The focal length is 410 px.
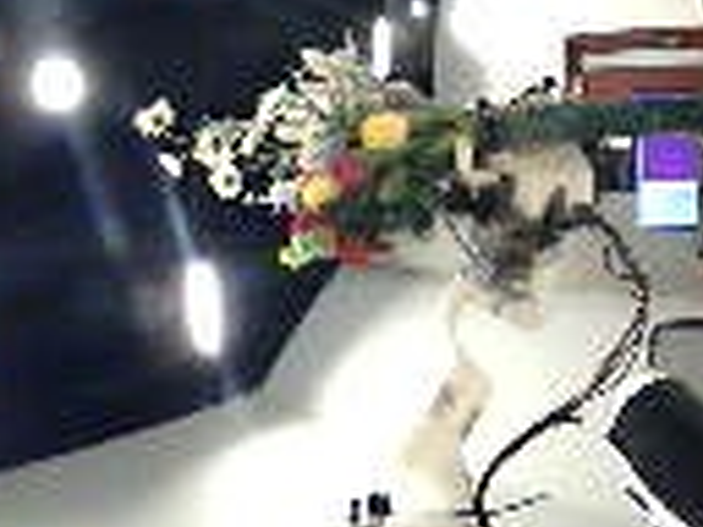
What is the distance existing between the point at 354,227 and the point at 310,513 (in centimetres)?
209.3

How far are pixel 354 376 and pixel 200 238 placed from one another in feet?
4.80

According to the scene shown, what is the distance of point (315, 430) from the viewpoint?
2768 mm

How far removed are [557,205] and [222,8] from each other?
3182 millimetres

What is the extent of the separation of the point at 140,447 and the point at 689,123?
3.25 metres

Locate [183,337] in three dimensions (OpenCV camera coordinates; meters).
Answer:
(-1.231, 0.544, 3.026)

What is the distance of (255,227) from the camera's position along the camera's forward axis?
3.37 metres

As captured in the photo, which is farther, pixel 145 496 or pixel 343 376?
pixel 343 376

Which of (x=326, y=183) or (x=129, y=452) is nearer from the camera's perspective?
(x=326, y=183)

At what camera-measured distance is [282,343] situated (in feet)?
12.38

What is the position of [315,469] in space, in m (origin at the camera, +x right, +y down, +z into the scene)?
(-0.245, 1.214, 2.386)

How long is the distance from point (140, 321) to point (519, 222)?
2.90 metres

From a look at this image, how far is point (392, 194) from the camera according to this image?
1.372 feet

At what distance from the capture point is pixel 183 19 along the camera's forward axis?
2.54 meters

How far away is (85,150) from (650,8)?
4687 mm

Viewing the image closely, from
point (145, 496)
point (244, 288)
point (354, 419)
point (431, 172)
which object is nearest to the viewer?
point (431, 172)

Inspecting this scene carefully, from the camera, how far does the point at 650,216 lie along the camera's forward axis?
1.65 metres

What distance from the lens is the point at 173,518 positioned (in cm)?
198.2

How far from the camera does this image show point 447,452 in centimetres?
52.0

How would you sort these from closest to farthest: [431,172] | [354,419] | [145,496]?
[431,172]
[145,496]
[354,419]

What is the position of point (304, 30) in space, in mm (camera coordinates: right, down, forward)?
(-471, -1986, 3318)

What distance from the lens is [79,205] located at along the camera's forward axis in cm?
232.9

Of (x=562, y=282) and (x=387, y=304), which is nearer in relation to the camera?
(x=562, y=282)
